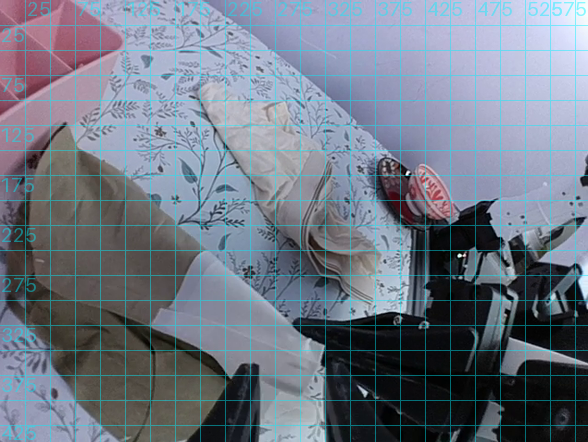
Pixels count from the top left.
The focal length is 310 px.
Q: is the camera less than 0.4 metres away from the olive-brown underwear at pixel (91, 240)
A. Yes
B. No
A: A
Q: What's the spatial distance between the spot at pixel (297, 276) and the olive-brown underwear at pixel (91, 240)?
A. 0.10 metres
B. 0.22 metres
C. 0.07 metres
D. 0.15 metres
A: B
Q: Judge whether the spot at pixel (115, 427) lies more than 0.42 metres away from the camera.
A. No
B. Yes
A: A
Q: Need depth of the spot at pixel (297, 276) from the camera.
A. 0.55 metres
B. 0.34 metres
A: B
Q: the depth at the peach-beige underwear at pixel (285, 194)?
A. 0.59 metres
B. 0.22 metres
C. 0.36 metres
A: C
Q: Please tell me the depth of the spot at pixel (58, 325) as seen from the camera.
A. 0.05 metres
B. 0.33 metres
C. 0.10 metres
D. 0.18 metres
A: D
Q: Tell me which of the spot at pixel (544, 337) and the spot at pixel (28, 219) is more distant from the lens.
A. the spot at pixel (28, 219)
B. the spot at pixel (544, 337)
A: A
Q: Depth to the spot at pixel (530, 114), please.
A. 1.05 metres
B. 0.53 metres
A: B
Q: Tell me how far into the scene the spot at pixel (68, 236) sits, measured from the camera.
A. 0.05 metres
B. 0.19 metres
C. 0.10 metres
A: B
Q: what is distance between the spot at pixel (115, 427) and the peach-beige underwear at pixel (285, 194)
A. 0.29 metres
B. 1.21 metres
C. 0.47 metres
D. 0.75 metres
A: A
